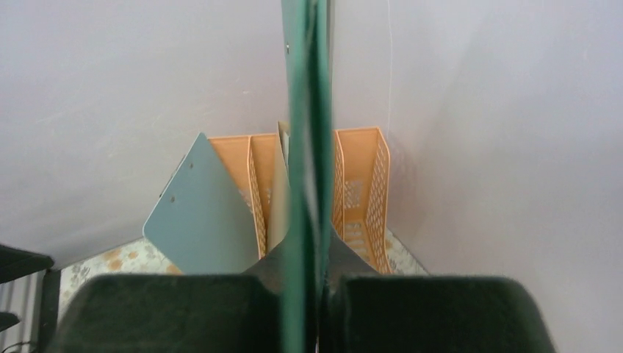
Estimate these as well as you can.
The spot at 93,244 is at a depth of 757 mm.
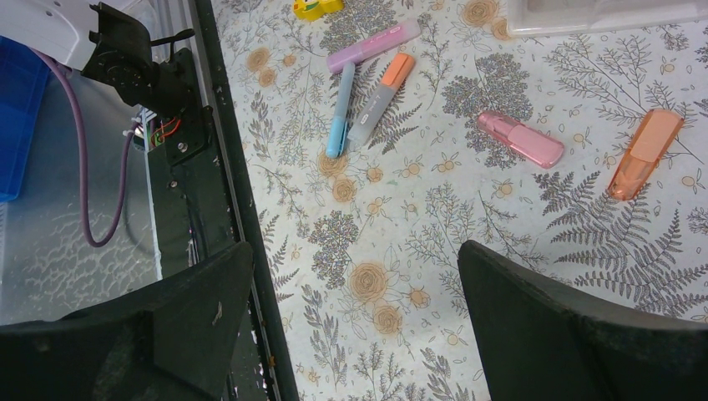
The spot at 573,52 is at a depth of 357 mm.
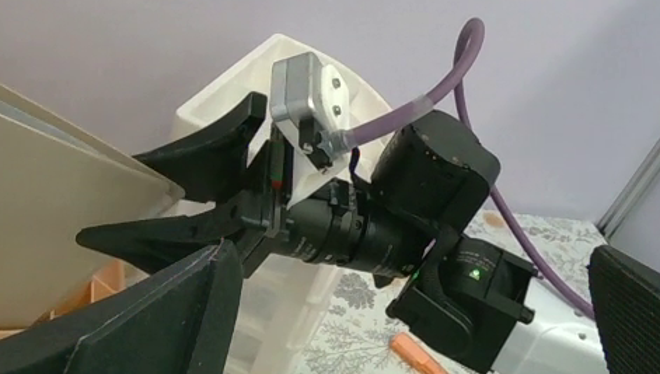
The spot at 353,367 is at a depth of 687 mm.
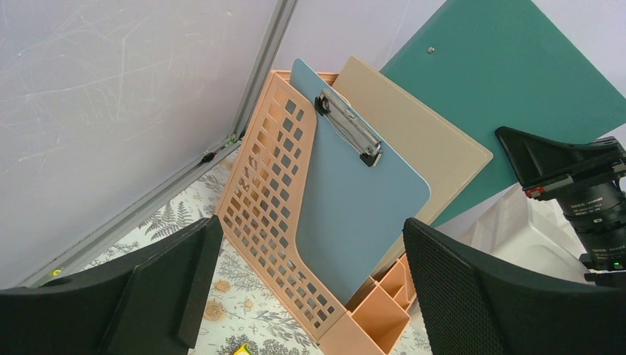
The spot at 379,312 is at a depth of 459 mm.
